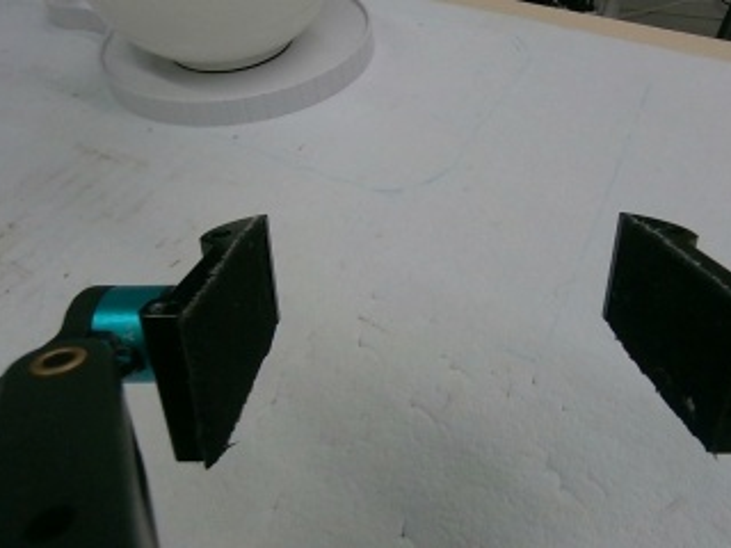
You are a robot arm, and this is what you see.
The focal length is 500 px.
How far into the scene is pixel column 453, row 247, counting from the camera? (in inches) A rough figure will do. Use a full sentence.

Pixel column 453, row 247 is at a depth of 8 inches.

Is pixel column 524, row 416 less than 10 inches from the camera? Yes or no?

Yes

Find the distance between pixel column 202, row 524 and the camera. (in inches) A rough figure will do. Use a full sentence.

Pixel column 202, row 524 sits 6 inches from the camera.

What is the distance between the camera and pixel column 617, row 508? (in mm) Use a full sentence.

From where the picture was taken, pixel column 617, row 508 is about 136 millimeters away.

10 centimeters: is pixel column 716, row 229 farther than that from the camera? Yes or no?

Yes

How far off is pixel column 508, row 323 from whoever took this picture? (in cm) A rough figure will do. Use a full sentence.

From the lens, pixel column 508, row 323 is about 18 centimeters away.

